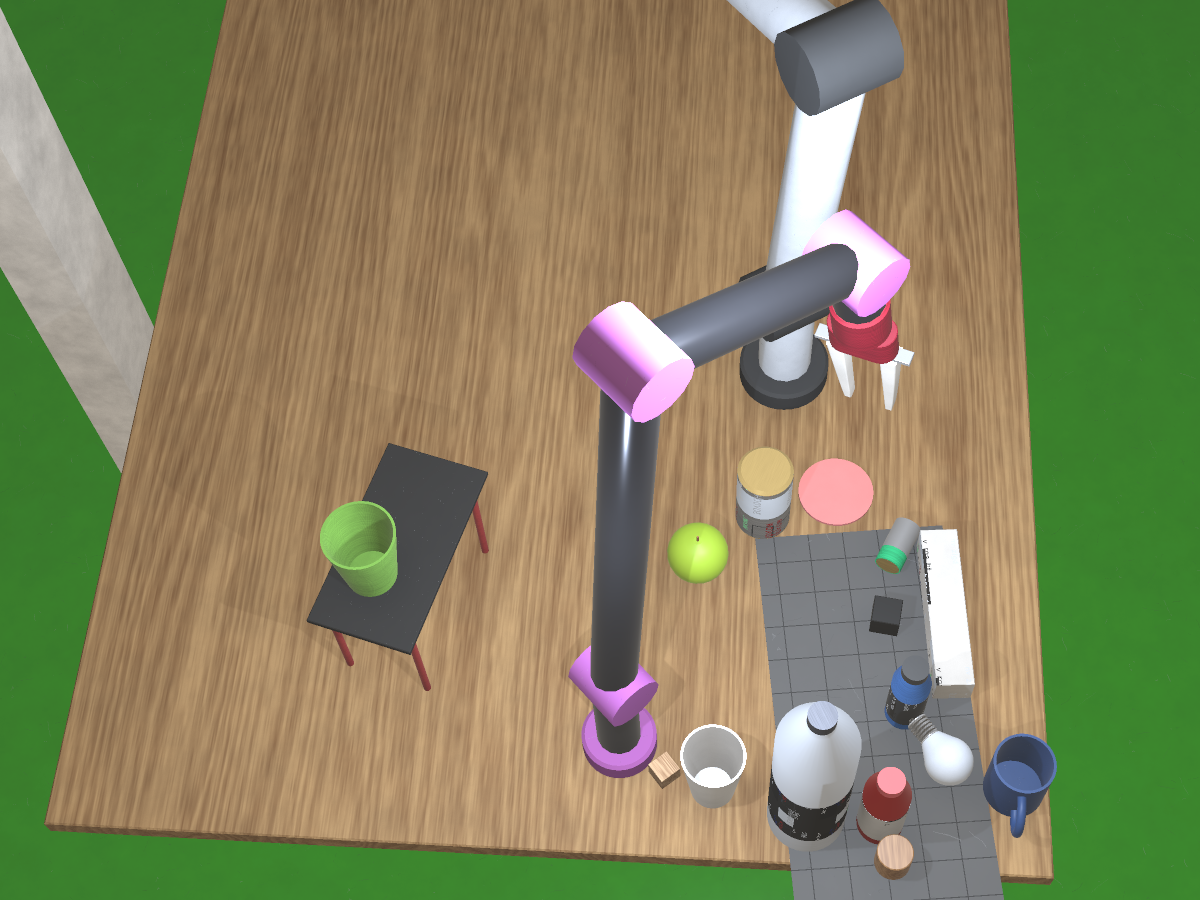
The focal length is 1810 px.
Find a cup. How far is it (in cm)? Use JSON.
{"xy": [362, 545], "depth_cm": 202.0}
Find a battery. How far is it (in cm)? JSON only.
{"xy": [897, 545], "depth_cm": 216.0}
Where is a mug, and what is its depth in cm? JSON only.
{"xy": [1019, 778], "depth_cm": 204.5}
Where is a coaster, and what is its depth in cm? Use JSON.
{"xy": [835, 492], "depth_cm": 223.2}
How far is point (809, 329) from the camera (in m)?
2.19
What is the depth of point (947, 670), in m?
2.07
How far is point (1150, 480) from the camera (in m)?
3.16
